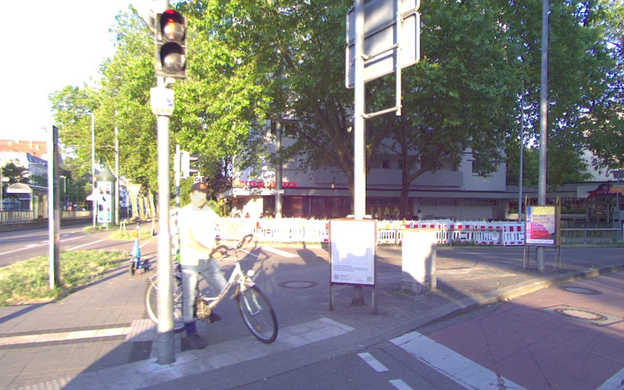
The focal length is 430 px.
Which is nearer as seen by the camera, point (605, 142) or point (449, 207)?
point (605, 142)

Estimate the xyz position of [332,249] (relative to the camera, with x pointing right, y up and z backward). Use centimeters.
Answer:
(29, -73, -601)

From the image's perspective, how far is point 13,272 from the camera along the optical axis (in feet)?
30.6

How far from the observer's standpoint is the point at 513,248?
1897 centimetres

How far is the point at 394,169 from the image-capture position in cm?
4017

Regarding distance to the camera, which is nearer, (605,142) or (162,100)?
(162,100)

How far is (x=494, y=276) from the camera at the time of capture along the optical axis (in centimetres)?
862

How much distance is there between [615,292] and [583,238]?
19.5 meters

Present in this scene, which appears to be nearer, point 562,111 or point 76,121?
point 562,111

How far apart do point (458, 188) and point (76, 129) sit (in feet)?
148

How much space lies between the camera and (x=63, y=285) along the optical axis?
310 inches

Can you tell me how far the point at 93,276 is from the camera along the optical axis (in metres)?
9.25

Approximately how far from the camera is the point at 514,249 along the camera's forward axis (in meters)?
18.3

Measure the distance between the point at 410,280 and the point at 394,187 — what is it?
3417 cm

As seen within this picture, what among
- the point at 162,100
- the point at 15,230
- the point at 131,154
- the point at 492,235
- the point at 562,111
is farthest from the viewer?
the point at 131,154

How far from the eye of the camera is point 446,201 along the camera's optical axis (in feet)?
140

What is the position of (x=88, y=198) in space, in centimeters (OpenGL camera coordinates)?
(-1628, -27, -3152)

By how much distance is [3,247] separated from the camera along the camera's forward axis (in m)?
17.3

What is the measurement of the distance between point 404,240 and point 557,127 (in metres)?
37.0

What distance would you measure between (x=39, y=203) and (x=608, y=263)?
1656 inches

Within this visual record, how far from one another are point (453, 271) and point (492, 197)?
37.9 meters

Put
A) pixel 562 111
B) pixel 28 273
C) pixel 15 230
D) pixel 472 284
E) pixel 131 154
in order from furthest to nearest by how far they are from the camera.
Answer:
pixel 131 154 → pixel 562 111 → pixel 15 230 → pixel 28 273 → pixel 472 284

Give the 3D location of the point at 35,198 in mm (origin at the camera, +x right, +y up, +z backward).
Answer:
(-24049, -291, -37681)
